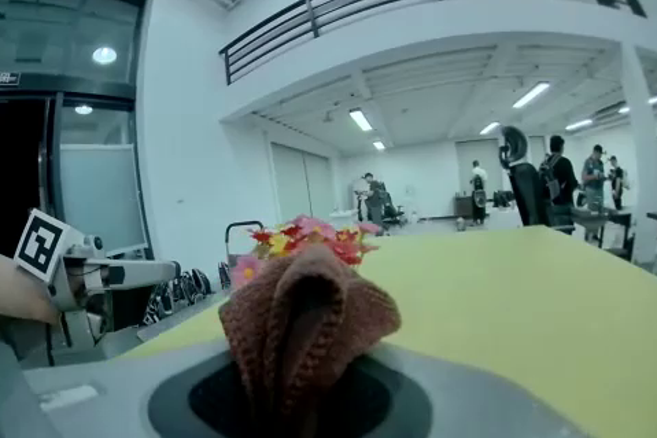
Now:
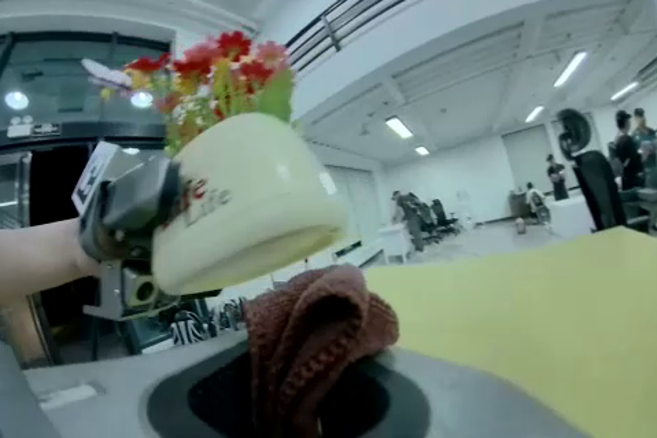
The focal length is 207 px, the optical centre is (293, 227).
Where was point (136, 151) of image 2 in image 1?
[89, 111]
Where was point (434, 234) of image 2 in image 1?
[380, 223]
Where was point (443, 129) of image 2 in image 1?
[402, 128]
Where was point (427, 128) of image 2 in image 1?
[386, 124]
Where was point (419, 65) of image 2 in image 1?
[389, 65]
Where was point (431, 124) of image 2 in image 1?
[391, 121]
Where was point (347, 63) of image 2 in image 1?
[323, 51]
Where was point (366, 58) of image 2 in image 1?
[342, 49]
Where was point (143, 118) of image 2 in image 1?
[103, 75]
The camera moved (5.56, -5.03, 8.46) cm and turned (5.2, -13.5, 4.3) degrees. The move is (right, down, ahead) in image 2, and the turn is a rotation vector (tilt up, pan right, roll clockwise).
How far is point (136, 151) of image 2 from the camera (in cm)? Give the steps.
Same point in image 1: (89, 111)
Lens distortion: too large to triangulate
Depth ≈ 218.5 cm
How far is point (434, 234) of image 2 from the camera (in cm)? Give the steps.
Same point in image 1: (380, 223)
Lens distortion: too large to triangulate
Depth ≈ 537.3 cm
